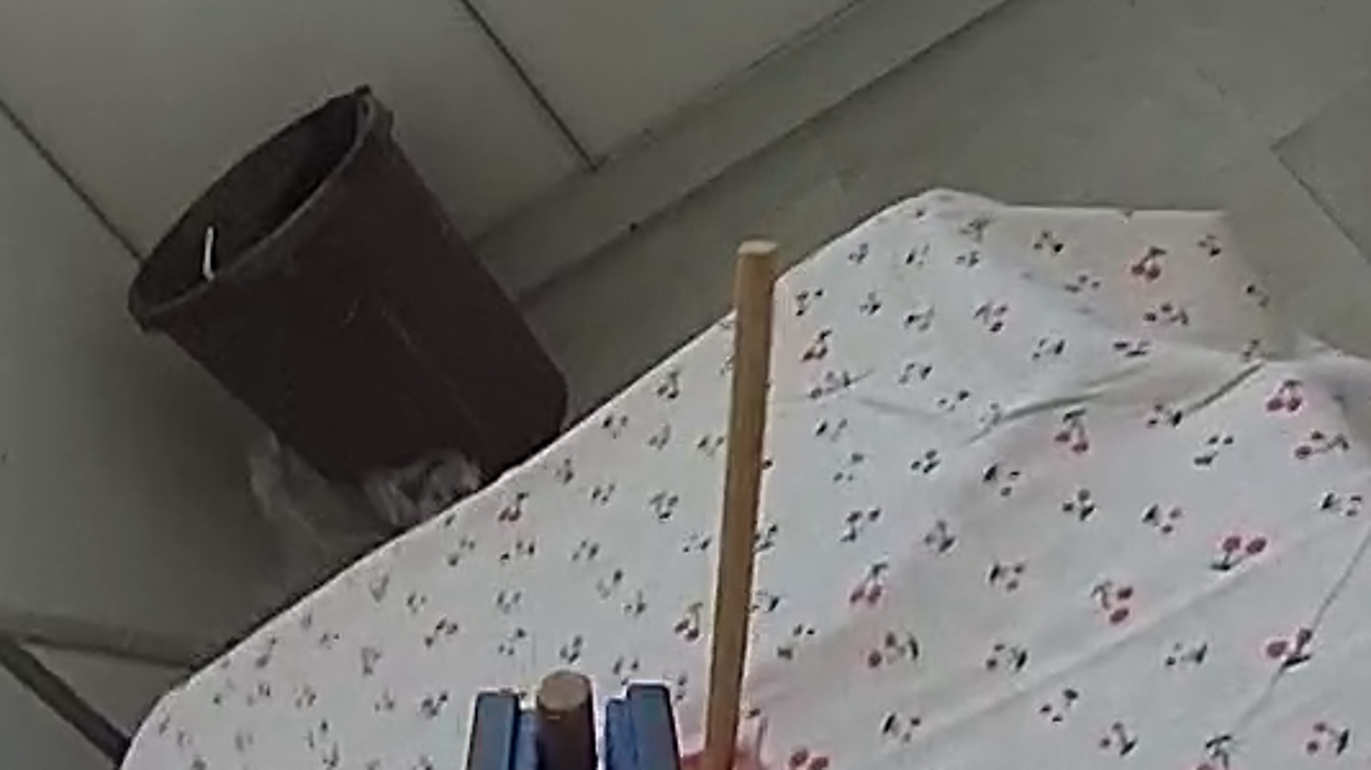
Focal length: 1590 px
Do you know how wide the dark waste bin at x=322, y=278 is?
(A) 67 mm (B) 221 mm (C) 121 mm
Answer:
(B)
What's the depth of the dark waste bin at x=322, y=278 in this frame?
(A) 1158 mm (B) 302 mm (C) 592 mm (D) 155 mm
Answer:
(A)
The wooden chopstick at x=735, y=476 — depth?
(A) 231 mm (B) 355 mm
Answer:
(B)
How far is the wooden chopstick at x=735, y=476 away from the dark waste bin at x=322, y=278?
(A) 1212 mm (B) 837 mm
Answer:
(B)
